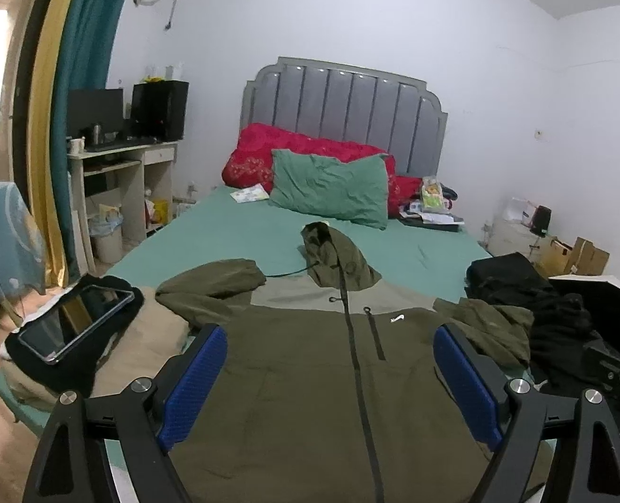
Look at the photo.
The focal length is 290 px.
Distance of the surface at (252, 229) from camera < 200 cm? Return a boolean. True
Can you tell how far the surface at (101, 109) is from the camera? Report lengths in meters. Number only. 1.298
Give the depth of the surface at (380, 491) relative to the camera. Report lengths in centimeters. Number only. 29.4
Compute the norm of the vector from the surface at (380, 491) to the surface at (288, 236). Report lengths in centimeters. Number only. 92.7
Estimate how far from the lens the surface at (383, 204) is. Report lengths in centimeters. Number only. 133.1
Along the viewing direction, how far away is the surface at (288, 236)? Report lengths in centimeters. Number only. 111.5
